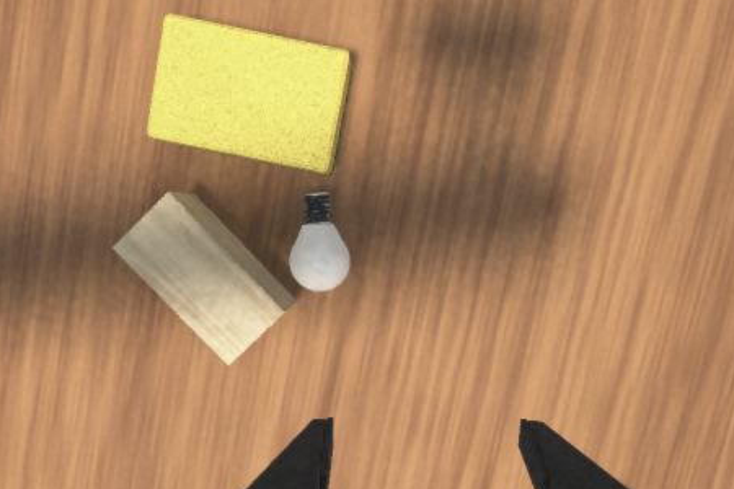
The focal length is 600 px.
Q1. How much do the fingers need to go left or right to get in line with the bulb?
A1. Best guess: 41 mm left.

Q2. Figure out whether the spot at (328, 243) lies left or right of the hand.
A2. From what I can see, left.

Q3. How far should you strafe to line up with the block at (204, 274)?
A3. Looks like 98 mm left.

Q4. Should the hand be moved left or right to match up with the sponge at (250, 95)?
A4. Hmm, left.

Q5. Along the gripper's pointing direction, how far is the fingertip plane from the block at (204, 274)?
A5. 191 mm in the pointing direction.

Q6. Which vertical way does the arm shift, in its camera's picture, to aim straight at the sponge at (250, 95)?
A6. Needs to go up.

